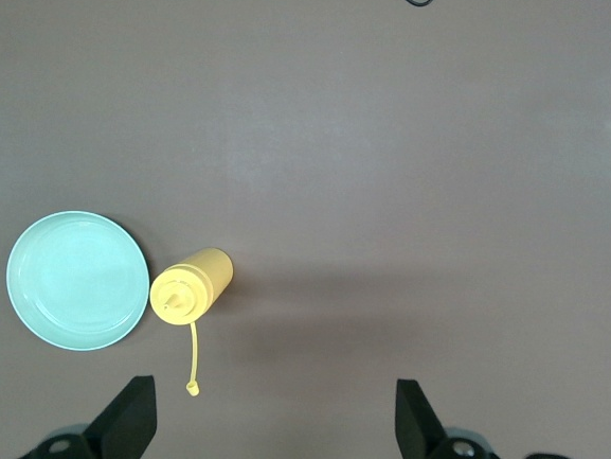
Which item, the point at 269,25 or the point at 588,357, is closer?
the point at 269,25

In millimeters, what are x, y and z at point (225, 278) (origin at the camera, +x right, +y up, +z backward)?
(-103, -63, -526)

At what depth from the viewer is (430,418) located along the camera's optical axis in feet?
0.39

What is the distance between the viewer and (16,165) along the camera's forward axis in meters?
0.58

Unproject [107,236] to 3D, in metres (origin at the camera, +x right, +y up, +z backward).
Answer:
(-0.280, -0.011, -0.577)

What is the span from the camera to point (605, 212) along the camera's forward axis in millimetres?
590

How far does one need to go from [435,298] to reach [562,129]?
0.984 feet

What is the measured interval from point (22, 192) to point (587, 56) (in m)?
0.82

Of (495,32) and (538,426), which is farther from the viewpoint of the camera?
(538,426)

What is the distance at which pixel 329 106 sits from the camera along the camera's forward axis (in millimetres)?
577

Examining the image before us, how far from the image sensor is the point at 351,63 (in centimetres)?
57.3

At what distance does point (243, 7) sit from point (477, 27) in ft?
1.06

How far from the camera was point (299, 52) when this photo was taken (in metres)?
0.57

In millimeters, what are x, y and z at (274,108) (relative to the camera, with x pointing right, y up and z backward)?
(-43, 168, -576)

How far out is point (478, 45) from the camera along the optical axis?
57.2cm

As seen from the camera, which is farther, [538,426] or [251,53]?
[538,426]

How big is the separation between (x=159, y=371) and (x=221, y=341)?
0.10 metres

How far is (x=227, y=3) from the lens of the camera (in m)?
0.56

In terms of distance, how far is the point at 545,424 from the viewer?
2.015ft

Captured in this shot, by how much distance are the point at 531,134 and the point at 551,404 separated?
407mm

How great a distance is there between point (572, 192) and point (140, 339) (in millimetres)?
666
